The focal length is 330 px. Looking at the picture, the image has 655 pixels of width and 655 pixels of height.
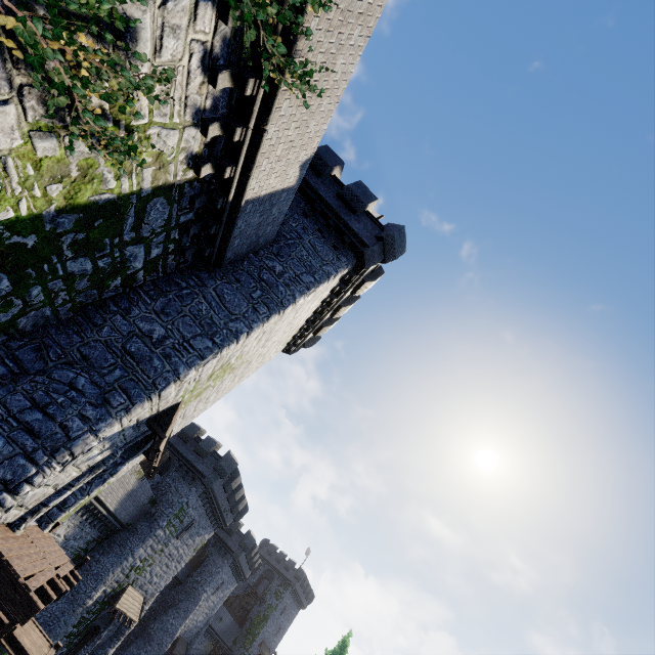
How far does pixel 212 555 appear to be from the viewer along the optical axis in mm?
42219

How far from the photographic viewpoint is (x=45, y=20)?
3611 millimetres

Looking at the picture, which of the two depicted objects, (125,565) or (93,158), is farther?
(125,565)

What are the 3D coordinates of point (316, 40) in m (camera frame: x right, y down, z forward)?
(-0.21, -5.64, 6.43)

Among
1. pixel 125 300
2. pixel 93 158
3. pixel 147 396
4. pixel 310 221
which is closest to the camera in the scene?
pixel 93 158

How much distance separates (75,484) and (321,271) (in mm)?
10589

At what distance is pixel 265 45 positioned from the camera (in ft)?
19.4

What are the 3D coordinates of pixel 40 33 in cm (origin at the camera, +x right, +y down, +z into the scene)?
(-316, -324, 360)

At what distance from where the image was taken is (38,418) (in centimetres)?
702

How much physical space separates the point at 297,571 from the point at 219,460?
47571 mm

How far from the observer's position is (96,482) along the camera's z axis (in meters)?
12.1

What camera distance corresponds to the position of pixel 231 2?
499 cm

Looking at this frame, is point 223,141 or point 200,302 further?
point 200,302

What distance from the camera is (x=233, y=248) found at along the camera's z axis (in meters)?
10.9

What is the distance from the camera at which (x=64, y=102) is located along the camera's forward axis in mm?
4418

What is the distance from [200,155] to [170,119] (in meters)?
1.22

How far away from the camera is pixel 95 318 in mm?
8758

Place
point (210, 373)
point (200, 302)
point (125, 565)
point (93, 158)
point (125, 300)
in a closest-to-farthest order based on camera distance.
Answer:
point (93, 158), point (125, 300), point (200, 302), point (210, 373), point (125, 565)

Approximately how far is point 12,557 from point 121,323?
18.3 ft

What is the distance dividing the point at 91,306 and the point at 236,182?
5.13 metres

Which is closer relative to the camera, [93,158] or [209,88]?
[93,158]

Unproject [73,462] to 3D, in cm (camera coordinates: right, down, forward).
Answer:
(-596, 315, 768)

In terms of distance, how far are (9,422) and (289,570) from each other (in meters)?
72.5
